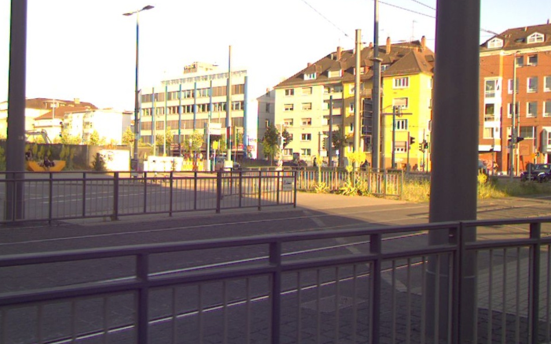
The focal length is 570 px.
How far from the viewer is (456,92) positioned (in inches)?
179

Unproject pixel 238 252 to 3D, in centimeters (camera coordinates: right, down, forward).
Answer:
(-52, 106, 779)

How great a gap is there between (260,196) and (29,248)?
10.2 metres

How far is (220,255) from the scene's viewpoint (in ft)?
24.9

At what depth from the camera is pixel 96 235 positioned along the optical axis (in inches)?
344

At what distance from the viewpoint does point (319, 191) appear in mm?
20036

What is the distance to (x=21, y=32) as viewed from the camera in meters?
9.80

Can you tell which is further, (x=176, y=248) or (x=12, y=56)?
(x=12, y=56)

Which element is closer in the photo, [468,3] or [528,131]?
[468,3]

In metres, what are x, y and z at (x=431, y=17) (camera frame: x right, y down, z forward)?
(1.18, -1.15, 4.58)

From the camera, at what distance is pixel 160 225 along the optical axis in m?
10.2

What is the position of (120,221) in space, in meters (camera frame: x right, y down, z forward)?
(-2.87, 0.88, 10.25)

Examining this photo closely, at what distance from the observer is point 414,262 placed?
768cm

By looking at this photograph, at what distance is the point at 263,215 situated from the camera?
41.4ft

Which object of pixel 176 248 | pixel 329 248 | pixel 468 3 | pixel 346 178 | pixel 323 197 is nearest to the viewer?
pixel 468 3

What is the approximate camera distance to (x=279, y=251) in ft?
26.6

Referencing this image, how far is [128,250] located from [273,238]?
8.32ft

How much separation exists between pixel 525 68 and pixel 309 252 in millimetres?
83945

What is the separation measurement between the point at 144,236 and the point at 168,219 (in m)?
2.22

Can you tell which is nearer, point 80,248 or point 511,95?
point 80,248

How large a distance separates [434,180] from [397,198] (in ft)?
47.0

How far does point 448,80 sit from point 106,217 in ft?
25.5

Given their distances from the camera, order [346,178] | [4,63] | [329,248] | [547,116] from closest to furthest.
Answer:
[329,248], [4,63], [346,178], [547,116]
